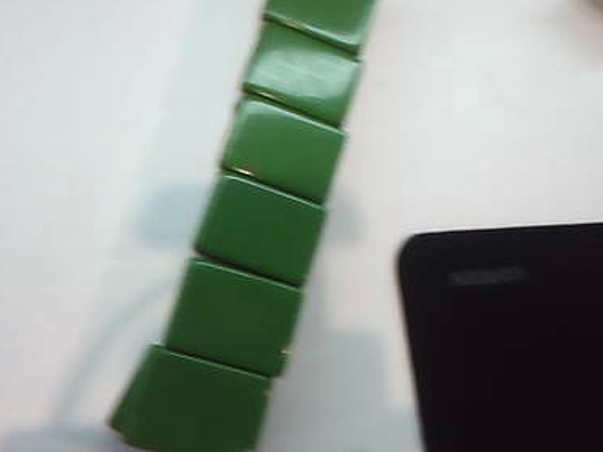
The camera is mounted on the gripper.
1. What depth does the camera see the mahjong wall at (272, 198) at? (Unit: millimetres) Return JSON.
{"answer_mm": 274}
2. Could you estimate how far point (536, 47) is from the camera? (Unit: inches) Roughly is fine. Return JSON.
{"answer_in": 14}
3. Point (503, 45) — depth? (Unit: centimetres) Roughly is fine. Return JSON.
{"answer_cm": 36}
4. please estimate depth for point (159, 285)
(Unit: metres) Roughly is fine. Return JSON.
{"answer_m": 0.30}
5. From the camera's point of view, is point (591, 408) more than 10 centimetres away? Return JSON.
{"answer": true}
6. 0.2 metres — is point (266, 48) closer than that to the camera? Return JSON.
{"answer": false}
